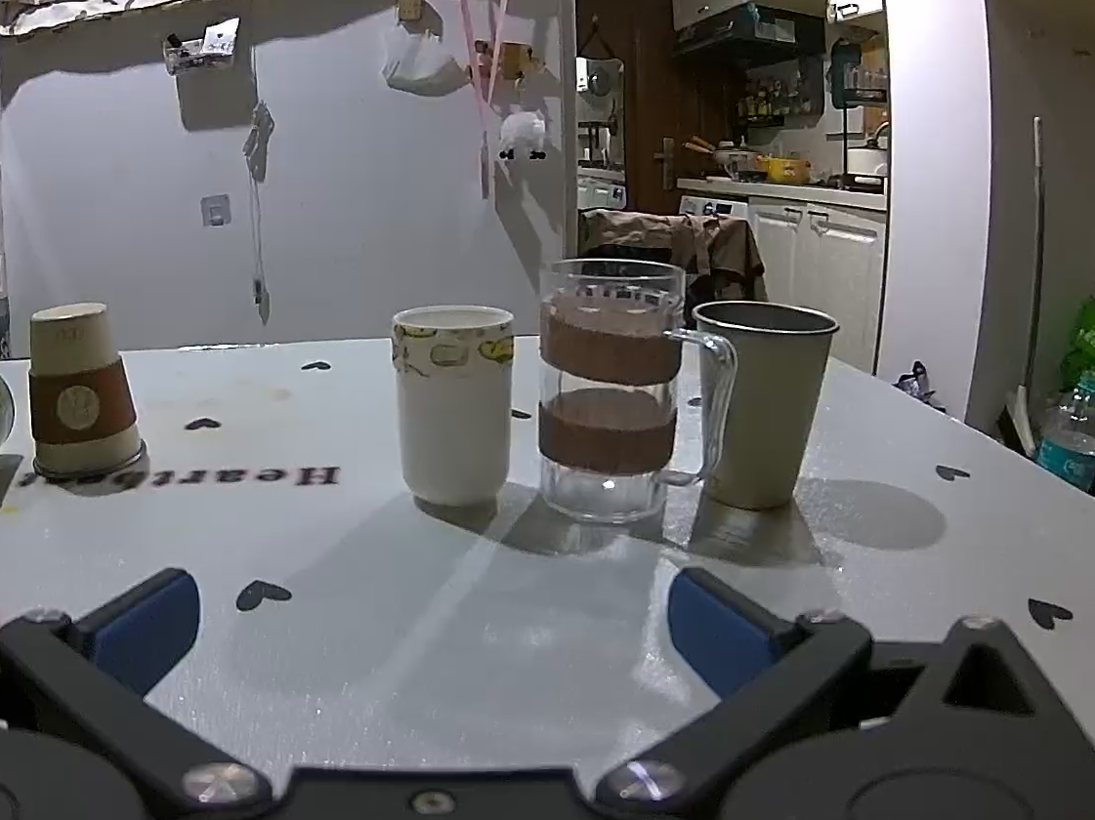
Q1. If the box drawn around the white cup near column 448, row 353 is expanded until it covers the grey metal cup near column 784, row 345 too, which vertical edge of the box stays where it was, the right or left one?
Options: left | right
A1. left

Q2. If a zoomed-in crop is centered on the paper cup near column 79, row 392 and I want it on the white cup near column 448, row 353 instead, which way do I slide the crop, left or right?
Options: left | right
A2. right

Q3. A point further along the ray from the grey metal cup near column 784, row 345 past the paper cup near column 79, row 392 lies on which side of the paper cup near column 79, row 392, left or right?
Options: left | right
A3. left

